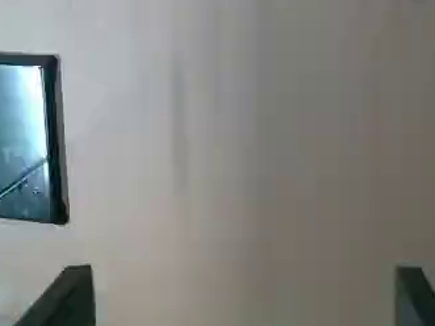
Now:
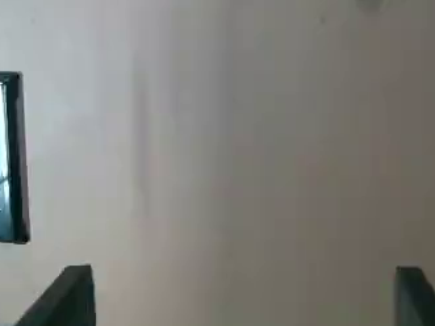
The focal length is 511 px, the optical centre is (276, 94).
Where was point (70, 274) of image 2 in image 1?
on the gripper
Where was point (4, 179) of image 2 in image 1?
[44, 161]
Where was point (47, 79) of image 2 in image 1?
[85, 62]
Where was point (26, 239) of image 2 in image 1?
[66, 221]
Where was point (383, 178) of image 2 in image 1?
[424, 164]
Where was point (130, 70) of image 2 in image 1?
[167, 53]
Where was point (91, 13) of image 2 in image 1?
out of view
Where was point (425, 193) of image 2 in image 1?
out of view
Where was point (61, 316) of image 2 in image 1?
on the gripper
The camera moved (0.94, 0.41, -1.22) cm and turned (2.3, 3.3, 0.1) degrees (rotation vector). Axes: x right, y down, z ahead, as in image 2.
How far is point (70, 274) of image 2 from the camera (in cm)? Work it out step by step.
Same point in image 1: it moves with the camera, so can't triangulate
Depth by eye: about 12.9 cm
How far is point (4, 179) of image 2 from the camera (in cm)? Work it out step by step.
Same point in image 1: (44, 161)
Lens distortion: small
With the camera's turn undone = (44, 161) rotated by (-2.3, -3.3, -0.1) degrees = (6, 185)
Parallax in y = 185 - 179 = 6 px, too small to triangulate
Depth by eye: about 58.1 cm
